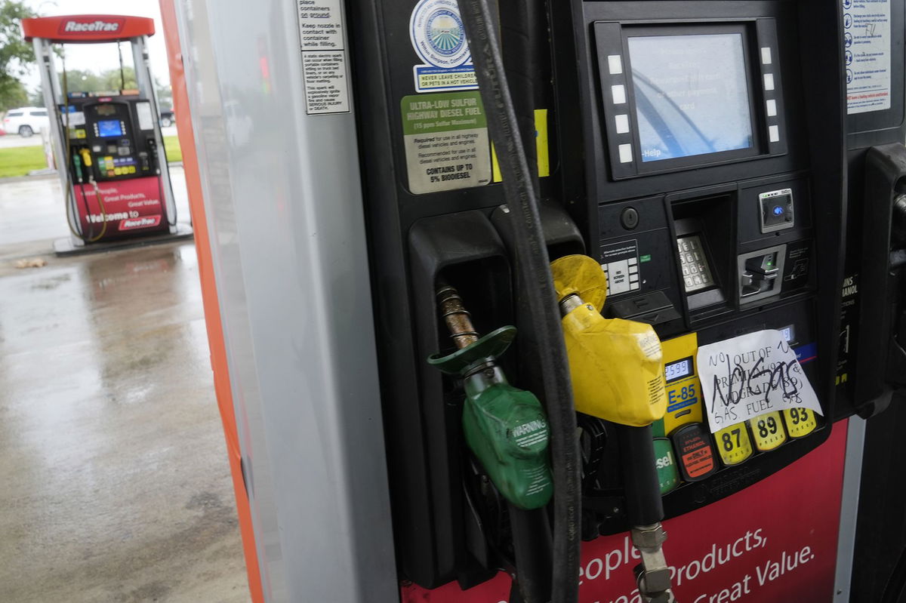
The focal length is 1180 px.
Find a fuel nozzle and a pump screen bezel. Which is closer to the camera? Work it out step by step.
Fuel nozzle: at (497, 408), depth ≈ 158.0 cm
Pump screen bezel: at (627, 105), depth ≈ 183.6 cm
Depths: 158.0 < 183.6
Closer to the camera: fuel nozzle
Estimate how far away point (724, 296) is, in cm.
201.4
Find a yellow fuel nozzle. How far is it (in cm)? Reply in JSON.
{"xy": [607, 349], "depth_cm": 160.8}
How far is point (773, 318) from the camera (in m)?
2.074
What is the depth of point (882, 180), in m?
2.135
